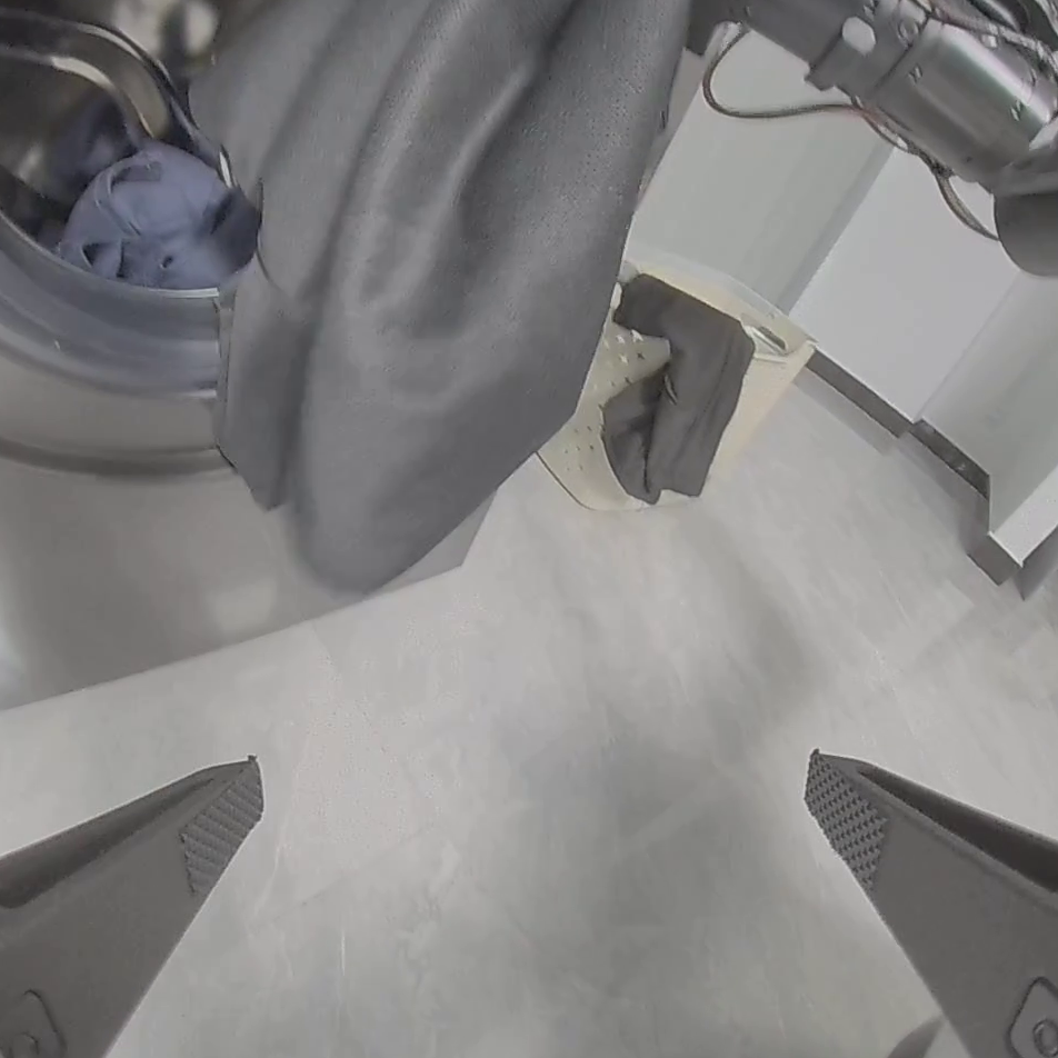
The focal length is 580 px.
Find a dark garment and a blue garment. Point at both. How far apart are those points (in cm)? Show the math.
Dark garment: pixel (667, 427), depth ~ 70.5 cm
Blue garment: pixel (156, 220), depth ~ 34.1 cm
Offset across the image ~ 45.1 cm
Depth offset = 70.5 - 34.1 = 36.4 cm
Total distance = sqrt(offset across the image**2 + depth offset**2) = sqrt(45.1**2 + 36.4**2) = 58.0 cm
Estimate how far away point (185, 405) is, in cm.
31.2
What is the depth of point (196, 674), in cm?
44.6
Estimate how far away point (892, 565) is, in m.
1.21
